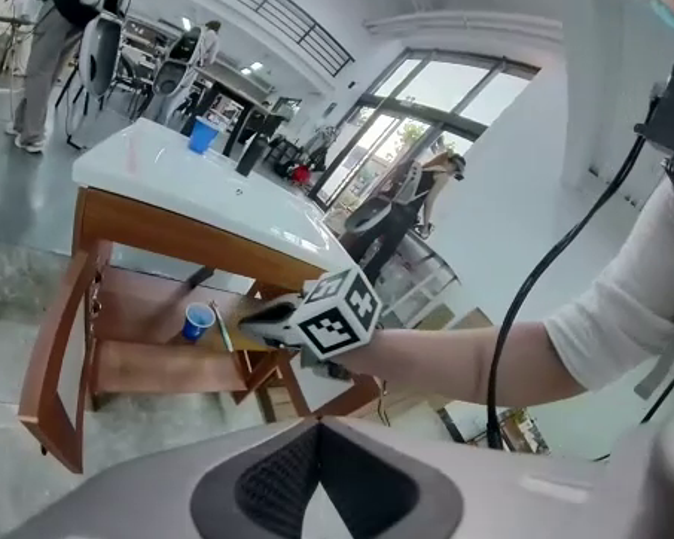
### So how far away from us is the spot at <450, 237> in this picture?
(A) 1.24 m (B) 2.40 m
B

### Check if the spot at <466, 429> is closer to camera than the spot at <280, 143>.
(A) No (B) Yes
B

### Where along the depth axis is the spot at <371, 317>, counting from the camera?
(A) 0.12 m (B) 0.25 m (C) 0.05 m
B

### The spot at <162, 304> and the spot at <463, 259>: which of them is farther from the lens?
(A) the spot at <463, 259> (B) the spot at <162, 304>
A

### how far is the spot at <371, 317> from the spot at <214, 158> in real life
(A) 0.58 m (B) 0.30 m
A

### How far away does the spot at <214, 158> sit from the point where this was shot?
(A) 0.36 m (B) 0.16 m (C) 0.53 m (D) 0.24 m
C

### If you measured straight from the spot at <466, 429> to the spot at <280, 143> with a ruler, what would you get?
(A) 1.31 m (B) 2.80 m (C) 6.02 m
C

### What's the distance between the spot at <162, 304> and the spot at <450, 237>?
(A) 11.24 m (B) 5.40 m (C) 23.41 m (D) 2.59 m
D

